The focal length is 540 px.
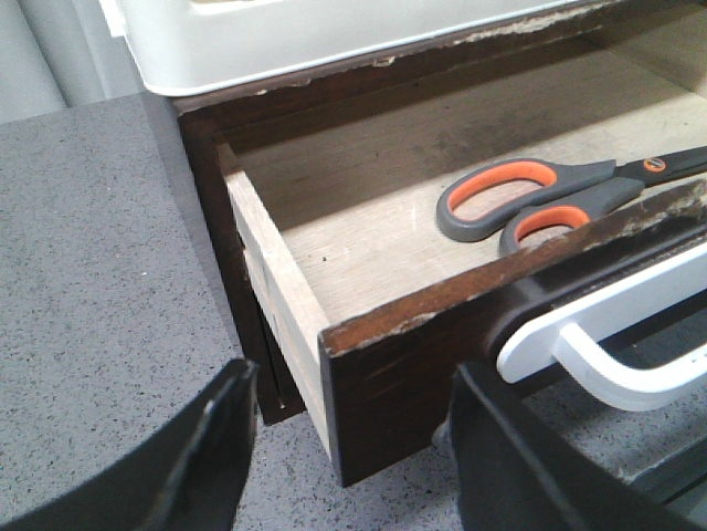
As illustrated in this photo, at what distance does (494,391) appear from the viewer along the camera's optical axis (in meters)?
0.097

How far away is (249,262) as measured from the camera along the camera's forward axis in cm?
23.6

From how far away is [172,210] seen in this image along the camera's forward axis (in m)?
0.493

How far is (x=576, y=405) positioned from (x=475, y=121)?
0.183 m

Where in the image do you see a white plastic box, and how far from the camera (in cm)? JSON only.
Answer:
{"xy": [333, 32], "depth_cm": 20.7}

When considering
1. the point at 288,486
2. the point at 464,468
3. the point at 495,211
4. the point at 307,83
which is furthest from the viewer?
the point at 288,486

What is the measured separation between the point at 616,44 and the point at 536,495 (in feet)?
1.342

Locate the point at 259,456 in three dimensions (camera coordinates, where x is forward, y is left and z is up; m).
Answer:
(0.316, 0.055, -0.123)

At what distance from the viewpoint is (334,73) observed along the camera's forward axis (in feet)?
0.685

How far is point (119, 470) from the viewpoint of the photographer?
71mm

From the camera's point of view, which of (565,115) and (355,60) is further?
(565,115)

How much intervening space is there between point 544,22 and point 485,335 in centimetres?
15.2

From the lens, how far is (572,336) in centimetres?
16.9

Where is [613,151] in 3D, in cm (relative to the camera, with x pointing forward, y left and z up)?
(32.0, -15.1, 5.4)

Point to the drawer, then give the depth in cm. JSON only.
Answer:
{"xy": [380, 376], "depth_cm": 15.0}

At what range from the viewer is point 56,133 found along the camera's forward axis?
1.988 feet

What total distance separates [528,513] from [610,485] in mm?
11

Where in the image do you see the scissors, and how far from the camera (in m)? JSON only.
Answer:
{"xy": [530, 199], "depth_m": 0.278}

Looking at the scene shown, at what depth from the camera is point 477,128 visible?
34.3cm

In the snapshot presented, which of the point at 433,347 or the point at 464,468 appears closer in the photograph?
the point at 464,468
